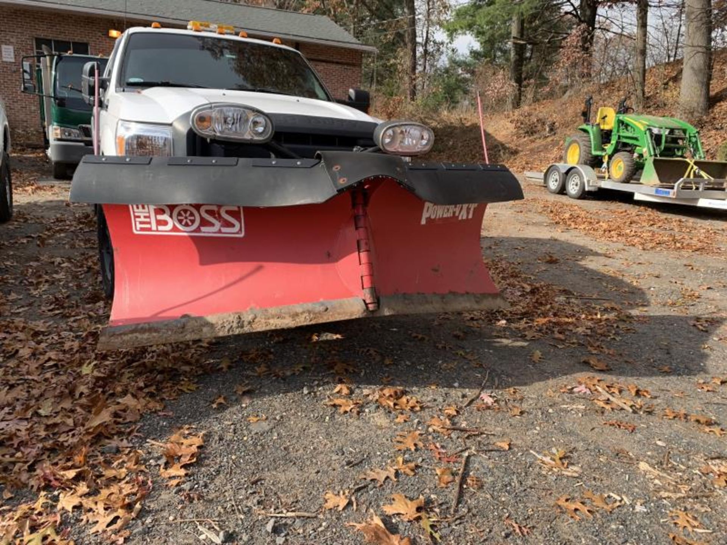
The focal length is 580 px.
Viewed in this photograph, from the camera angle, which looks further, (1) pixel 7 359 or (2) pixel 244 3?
(2) pixel 244 3

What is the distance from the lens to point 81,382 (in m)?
3.40

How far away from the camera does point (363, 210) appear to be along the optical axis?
129 inches

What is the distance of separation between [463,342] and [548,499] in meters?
1.84

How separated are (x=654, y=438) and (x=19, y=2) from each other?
20276mm

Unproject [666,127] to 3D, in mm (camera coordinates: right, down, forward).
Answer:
(6298, -3021, 12023)

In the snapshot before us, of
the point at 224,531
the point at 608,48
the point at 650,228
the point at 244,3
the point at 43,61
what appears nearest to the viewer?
the point at 224,531

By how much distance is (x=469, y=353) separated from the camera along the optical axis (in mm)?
4125

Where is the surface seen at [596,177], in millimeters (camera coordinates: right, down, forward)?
(5031, -2056, 12477)

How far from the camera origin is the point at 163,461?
266cm

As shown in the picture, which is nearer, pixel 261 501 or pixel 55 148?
pixel 261 501

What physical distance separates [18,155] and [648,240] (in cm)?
1524

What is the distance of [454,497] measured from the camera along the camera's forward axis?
8.26 feet

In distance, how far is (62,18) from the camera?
719 inches

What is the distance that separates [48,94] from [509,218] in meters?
9.18

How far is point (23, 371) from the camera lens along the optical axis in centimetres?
355

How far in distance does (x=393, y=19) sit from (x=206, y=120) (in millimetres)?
31191

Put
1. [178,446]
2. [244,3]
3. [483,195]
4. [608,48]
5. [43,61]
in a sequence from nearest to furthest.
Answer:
[178,446], [483,195], [43,61], [608,48], [244,3]

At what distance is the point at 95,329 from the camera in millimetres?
4285

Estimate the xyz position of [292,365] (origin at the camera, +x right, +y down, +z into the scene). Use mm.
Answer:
(-456, 599, 3711)

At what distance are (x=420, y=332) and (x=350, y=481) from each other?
203cm

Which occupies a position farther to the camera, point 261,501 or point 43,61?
point 43,61

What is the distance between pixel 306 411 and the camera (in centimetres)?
317
